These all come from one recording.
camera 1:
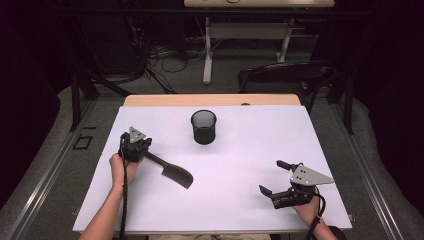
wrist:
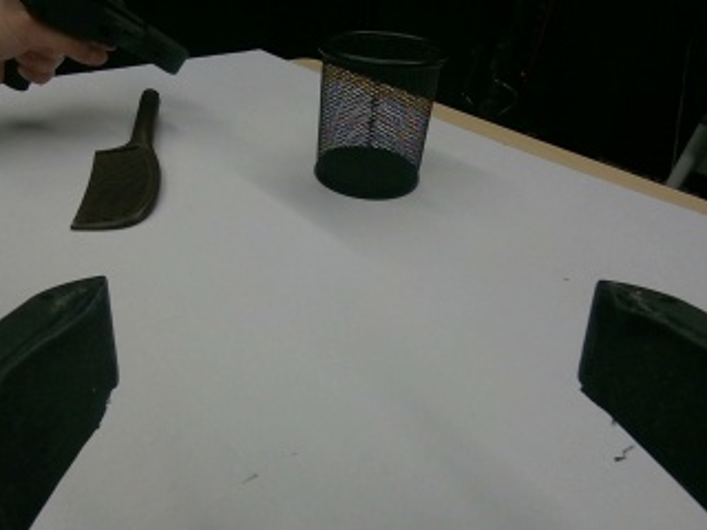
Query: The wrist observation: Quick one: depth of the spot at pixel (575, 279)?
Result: Its depth is about 302 mm.
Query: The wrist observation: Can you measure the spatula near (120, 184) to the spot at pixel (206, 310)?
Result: About 145 mm, straight-line.
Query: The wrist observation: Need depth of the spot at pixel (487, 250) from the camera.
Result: Looks like 318 mm.
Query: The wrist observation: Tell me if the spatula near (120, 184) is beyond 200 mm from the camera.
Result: Yes.
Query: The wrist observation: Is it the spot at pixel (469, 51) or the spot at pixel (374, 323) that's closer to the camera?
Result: Going with the spot at pixel (374, 323).
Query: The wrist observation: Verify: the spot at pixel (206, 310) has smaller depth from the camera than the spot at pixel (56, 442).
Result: No.
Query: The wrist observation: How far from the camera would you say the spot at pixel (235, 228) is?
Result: I'd estimate 308 mm.
